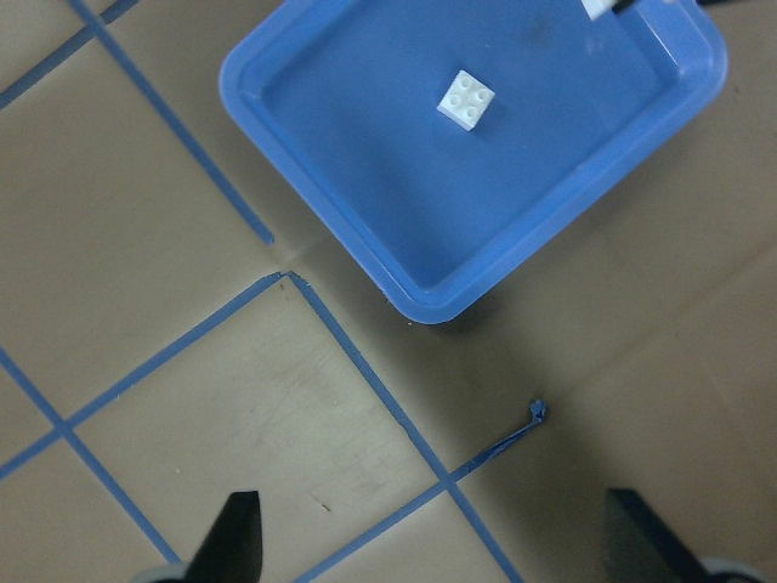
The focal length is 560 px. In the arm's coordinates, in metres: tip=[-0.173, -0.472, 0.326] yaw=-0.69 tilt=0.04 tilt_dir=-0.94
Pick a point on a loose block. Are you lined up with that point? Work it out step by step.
Loose block: at (465, 97)
Where the gripper would land: (391, 315)
Gap right in the picture ≈ 0.060 m
Gap up in the picture ≈ 0.179 m
Picture right, in the arm's axes = (cos(yaw), sin(yaw)) = (cos(-0.69), sin(-0.69)) = (0.771, -0.637)
Picture up, in the arm's axes = (-sin(yaw), cos(yaw)) = (0.637, 0.771)
Move = gap right × picture right + gap up × picture up = 0.060 × (0.771, -0.637) + 0.179 × (0.637, 0.771) = (0.160, 0.100) m
Goal = tip + move = (-0.173, -0.472) + (0.160, 0.100) = (-0.013, -0.372) m
Distance to move = √(0.160² + 0.100²) = 0.189 m
Lined up (within 0.02 m)? 0.189 ≥ 0.02, so no
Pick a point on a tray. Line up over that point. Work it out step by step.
Tray: at (304, 184)
Where the gripper would land: (391, 315)
Gap right in the picture ≈ -0.068 m
Gap up in the picture ≈ 0.110 m
Picture right, in the arm's axes = (cos(yaw), sin(yaw)) = (cos(-0.69), sin(-0.69)) = (0.771, -0.637)
Picture up, in the arm's axes = (-sin(yaw), cos(yaw)) = (0.637, 0.771)
Move = gap right × picture right + gap up × picture up = -0.068 × (0.771, -0.637) + 0.110 × (0.637, 0.771) = (0.018, 0.128) m
Goal = tip + move = (-0.173, -0.472) + (0.018, 0.128) = (-0.155, -0.344) m
Distance to move = √(0.018² + 0.128²) = 0.129 m
Lined up before the move (within 0.02 m)? 0.129 ≥ 0.02, so no
